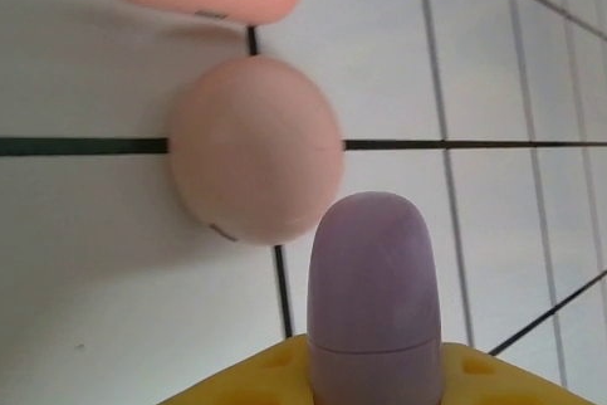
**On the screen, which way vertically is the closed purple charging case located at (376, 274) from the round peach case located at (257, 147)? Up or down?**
Down.

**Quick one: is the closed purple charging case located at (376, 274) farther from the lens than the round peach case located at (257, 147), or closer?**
Closer.

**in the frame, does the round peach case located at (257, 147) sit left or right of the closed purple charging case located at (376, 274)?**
Left.

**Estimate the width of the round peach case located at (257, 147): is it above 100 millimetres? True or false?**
False.

